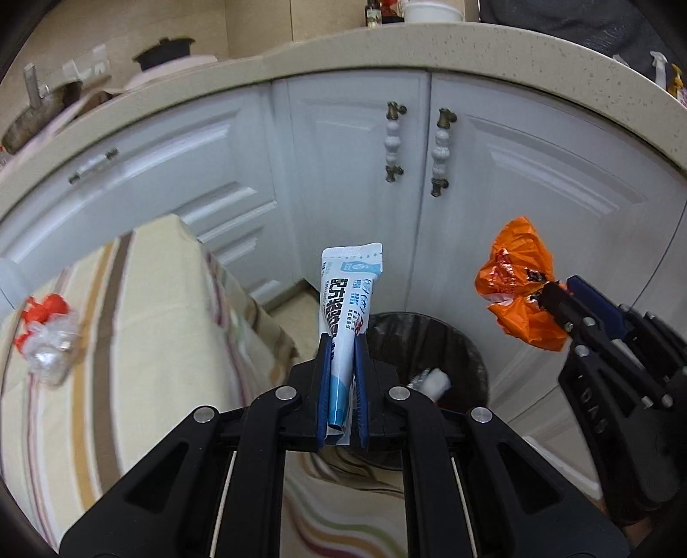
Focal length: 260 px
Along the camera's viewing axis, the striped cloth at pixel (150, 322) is 0.173 m out.
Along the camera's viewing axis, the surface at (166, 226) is 0.295 m out.
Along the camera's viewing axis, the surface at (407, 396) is 0.074 m out.
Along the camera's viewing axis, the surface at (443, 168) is 0.294 m out.
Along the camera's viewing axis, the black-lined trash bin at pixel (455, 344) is 0.420 m out.
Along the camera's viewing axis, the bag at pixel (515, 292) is 0.142 m out.
